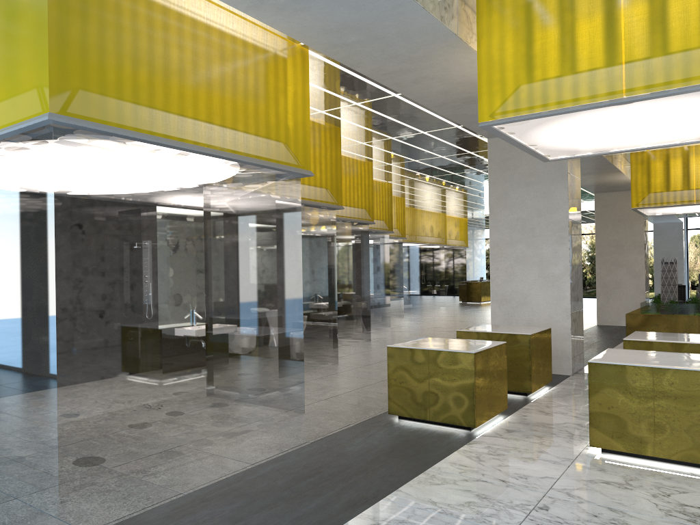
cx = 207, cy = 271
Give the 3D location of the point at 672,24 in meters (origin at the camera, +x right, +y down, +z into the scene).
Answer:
(4.91, -2.60, 6.15)

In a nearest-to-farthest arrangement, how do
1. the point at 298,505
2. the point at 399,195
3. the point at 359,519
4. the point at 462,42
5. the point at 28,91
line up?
1. the point at 359,519
2. the point at 298,505
3. the point at 28,91
4. the point at 462,42
5. the point at 399,195

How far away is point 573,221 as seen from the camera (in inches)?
509

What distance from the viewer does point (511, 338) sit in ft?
34.5

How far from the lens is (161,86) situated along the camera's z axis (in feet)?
23.1

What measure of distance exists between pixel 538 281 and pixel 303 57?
304 inches

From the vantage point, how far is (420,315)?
30.1 metres

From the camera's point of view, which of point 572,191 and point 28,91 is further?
point 572,191

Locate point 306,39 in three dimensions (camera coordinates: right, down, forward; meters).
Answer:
(1.31, -3.06, 7.71)

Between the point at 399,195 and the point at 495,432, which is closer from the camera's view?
the point at 495,432

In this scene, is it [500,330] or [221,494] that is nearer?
[221,494]

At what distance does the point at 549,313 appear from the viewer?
1283cm

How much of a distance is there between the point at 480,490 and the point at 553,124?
15.4 feet

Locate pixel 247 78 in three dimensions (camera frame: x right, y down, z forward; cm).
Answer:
(56, -274, 829)

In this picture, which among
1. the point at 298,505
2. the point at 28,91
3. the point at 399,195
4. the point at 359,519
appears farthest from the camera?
the point at 399,195

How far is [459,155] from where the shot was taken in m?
18.3

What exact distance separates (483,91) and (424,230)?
2832 centimetres

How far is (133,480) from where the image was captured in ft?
21.2

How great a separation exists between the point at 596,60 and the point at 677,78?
805 mm

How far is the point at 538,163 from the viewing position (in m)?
12.9

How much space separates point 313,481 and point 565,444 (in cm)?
371

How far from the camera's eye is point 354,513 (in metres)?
5.54

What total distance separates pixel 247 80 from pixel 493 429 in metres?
6.10
